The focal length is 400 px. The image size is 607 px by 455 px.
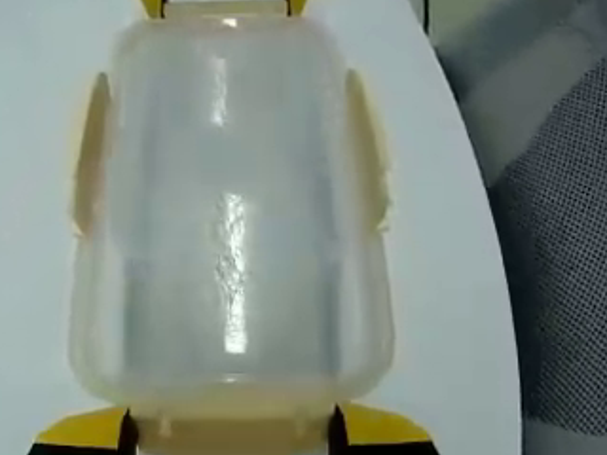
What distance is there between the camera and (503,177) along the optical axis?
0.301 m

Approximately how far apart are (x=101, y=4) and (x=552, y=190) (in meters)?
0.392

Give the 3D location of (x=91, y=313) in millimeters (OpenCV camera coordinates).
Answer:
(-102, 43, 174)

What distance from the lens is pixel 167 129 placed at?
20.0 cm

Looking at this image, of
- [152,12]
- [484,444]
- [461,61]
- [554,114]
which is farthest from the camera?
[461,61]

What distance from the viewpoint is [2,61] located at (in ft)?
0.776

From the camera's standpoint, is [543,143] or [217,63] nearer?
[217,63]

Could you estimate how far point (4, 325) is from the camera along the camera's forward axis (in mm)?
175

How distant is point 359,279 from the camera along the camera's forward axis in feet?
0.653

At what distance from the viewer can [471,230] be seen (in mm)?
252

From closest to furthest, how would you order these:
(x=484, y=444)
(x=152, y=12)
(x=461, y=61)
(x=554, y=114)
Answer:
(x=152, y=12), (x=484, y=444), (x=554, y=114), (x=461, y=61)

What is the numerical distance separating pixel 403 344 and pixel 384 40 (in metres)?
0.238

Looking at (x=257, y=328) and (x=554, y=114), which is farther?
(x=554, y=114)

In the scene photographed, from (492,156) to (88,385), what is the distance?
330mm

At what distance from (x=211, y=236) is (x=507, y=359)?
0.196 m

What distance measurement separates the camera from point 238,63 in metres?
0.220

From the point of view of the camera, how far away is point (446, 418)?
0.204m

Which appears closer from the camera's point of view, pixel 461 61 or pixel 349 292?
pixel 349 292

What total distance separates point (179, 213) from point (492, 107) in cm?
26.4

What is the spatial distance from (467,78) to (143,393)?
1.084ft

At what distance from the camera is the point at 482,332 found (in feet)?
0.744

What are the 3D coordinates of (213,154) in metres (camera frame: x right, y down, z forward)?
(-0.046, -0.038, 0.201)

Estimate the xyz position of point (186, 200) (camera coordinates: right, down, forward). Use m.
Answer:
(-0.057, -0.014, 0.192)
